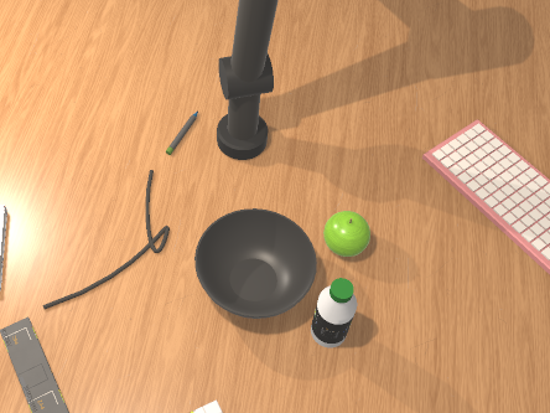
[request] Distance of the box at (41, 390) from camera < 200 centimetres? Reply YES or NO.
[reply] YES.
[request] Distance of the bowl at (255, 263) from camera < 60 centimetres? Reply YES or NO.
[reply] NO.
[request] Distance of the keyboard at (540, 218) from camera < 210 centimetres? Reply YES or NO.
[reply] YES.
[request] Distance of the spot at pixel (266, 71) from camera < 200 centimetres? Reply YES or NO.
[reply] YES.
